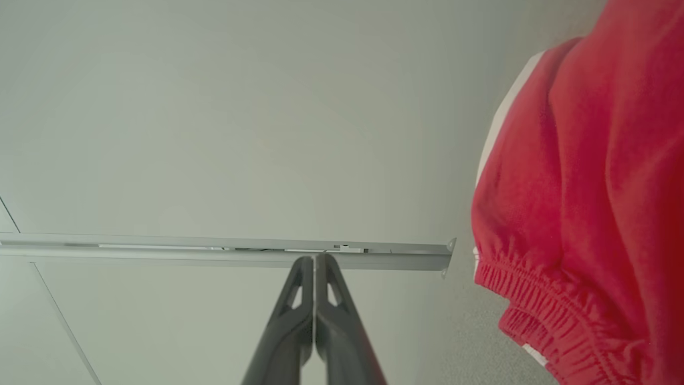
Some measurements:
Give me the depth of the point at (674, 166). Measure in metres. Close to 0.107 m.
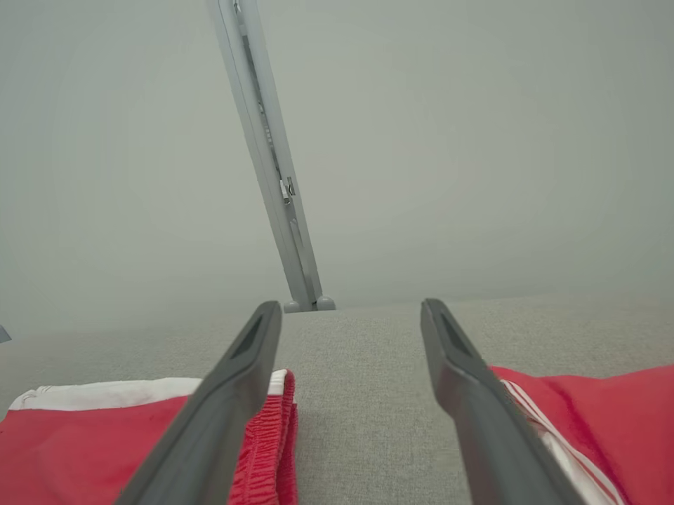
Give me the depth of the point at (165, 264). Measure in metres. Close to 0.792 m.
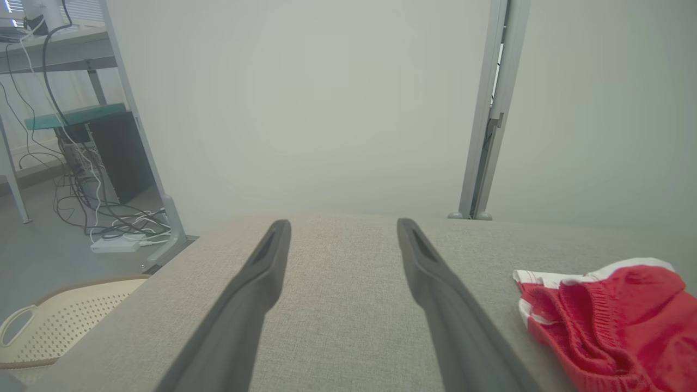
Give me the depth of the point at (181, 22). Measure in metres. Close to 0.656 m.
